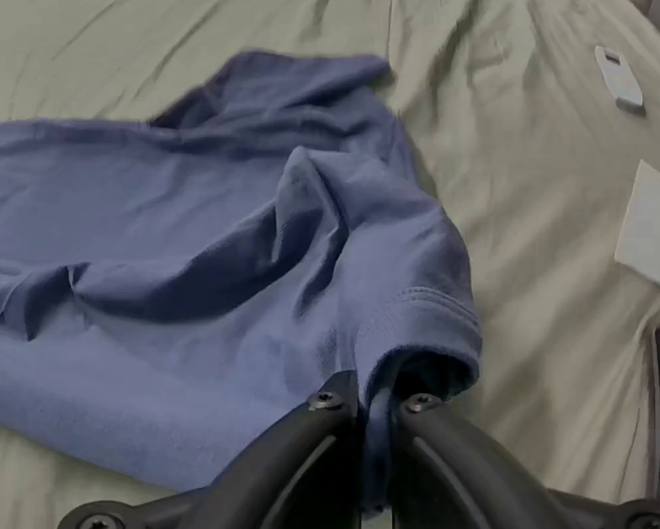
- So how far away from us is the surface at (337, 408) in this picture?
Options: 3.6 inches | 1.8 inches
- 3.6 inches
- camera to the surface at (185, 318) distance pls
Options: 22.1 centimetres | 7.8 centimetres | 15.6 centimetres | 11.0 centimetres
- 22.1 centimetres
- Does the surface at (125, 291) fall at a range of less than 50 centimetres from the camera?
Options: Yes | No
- Yes
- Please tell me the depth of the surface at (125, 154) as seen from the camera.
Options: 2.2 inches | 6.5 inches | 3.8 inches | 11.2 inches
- 11.2 inches
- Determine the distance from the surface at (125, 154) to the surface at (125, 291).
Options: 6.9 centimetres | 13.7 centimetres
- 13.7 centimetres
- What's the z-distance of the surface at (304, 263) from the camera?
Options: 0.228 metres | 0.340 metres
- 0.228 metres
